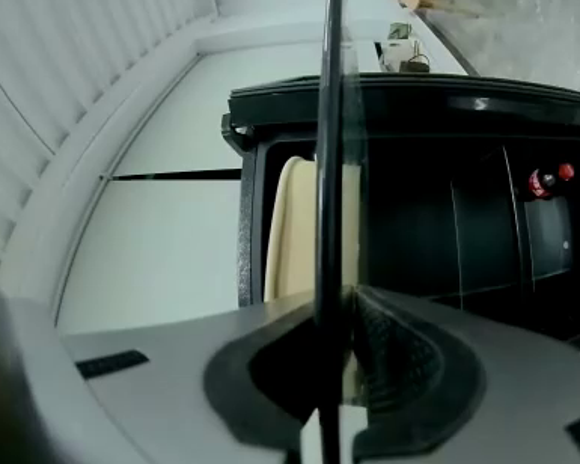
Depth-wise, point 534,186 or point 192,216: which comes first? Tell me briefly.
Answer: Between point 534,186 and point 192,216, the lens is nearest to point 534,186.
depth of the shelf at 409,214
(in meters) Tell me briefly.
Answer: Seen from the camera, the shelf at 409,214 lies at a depth of 0.470 m.
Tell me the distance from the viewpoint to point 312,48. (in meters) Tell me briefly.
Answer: The depth of point 312,48 is 1.808 m.
